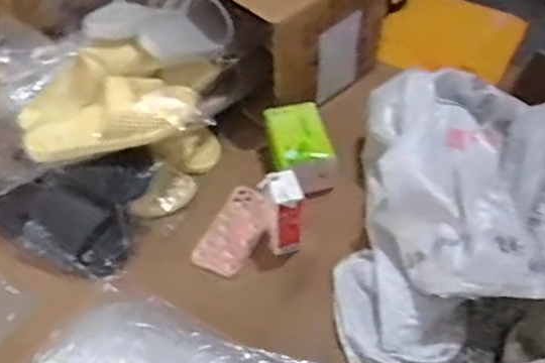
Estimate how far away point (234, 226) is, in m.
0.955
